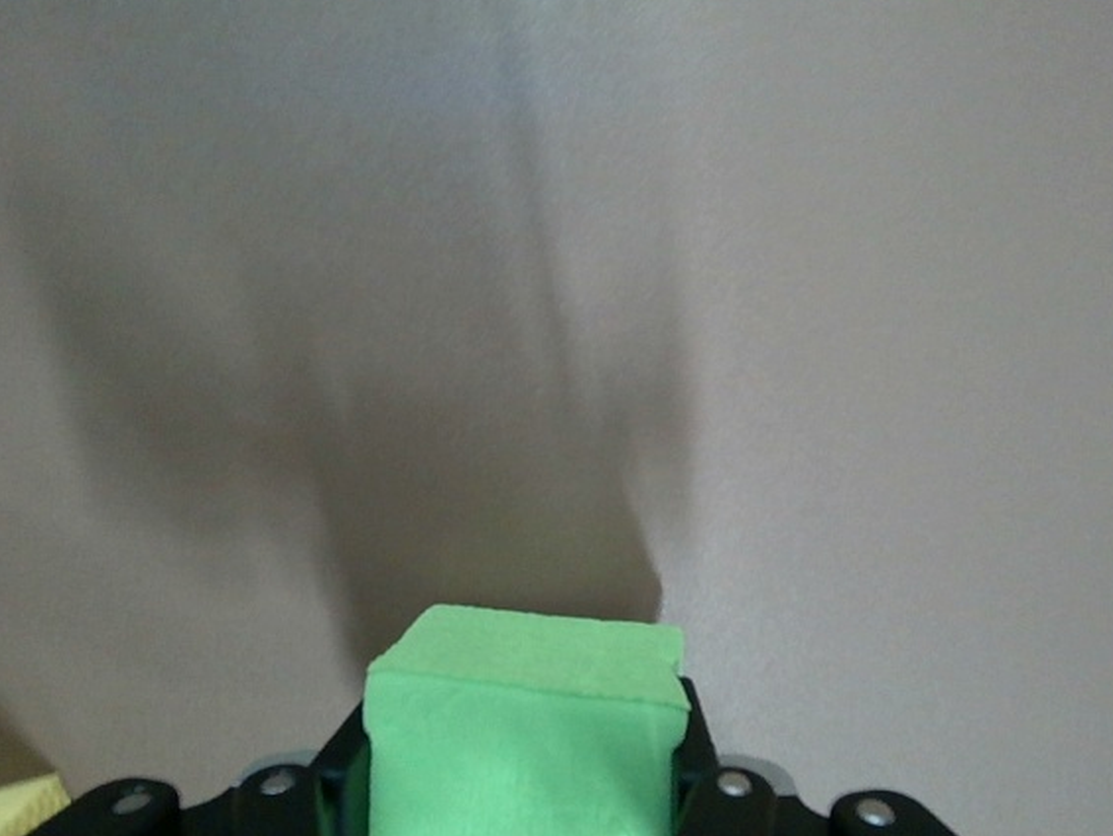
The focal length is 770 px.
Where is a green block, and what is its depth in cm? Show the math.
Location: (524, 730)
Endpoints: (373, 758), (669, 786)
Span in the image = sqrt((669 - 373)^2 + (786 - 758)^2) = 297 px
Physical span: about 5.1 cm
Depth = focal length * physical span / span in the image = 770 * 5.1 / 297 = 13.2 cm
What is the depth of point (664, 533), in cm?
19.0
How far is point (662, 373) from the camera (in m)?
0.182
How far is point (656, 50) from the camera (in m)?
0.167
